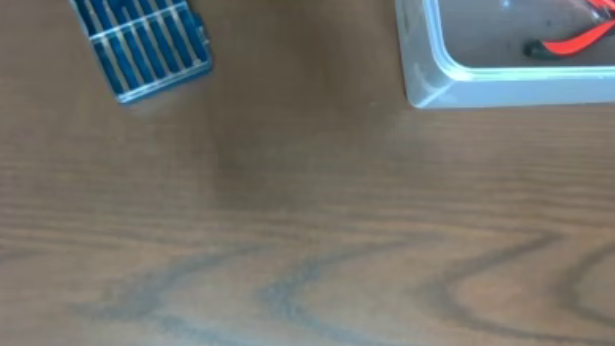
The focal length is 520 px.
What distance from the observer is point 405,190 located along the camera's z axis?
0.363m

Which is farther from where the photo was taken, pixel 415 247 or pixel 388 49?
pixel 388 49

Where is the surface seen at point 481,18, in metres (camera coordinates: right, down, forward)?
(0.131, -0.116, 0.389)

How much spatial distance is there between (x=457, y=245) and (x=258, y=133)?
0.161 m

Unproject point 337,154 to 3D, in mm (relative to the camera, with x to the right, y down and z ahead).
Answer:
(21, -13, 363)

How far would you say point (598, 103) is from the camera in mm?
389

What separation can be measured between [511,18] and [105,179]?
31.7cm

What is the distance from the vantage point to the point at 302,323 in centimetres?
34.0

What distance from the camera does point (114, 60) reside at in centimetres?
35.2

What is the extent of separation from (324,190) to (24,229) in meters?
0.199

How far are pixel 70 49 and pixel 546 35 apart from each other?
0.346 m

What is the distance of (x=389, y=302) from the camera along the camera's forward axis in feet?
1.141

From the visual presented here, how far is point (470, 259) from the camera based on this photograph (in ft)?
1.175

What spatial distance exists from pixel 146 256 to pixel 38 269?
0.068m

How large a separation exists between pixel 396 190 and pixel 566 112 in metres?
0.147

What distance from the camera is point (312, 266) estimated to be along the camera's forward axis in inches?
13.68

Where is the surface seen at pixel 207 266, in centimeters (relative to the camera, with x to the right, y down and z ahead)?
(-6.6, 6.2, 34.1)

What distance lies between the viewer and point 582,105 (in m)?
0.387

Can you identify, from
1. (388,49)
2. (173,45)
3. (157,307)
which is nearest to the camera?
(157,307)

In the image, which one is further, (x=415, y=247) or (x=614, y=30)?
(x=614, y=30)

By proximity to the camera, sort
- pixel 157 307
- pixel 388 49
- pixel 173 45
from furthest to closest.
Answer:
pixel 388 49 → pixel 173 45 → pixel 157 307

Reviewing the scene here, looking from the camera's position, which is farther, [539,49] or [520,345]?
[539,49]

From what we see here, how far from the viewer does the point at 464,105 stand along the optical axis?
36.1 centimetres
